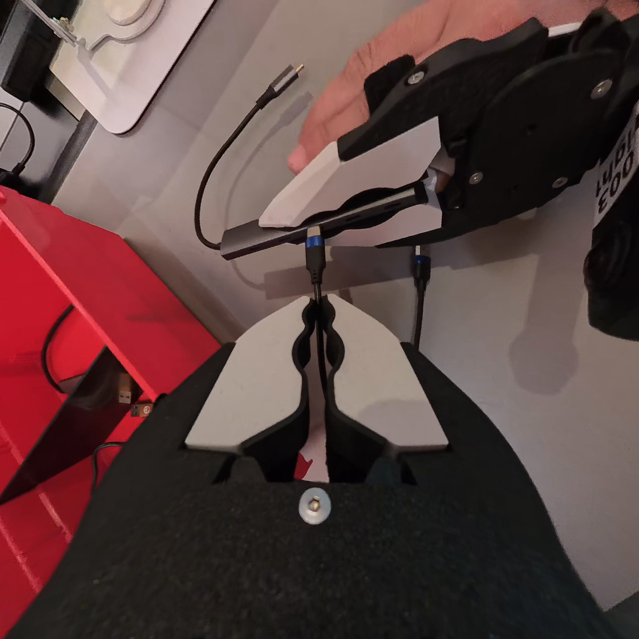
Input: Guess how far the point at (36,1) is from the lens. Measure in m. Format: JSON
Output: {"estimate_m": 0.267}
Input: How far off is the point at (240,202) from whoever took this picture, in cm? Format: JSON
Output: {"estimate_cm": 23.7}
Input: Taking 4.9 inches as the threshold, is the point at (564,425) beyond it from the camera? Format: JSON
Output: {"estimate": true}
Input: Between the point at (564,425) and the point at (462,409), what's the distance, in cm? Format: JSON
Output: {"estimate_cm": 16.2}
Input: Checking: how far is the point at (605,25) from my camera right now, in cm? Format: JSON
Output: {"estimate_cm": 8.4}
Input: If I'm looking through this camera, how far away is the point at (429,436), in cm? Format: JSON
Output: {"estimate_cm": 6.5}
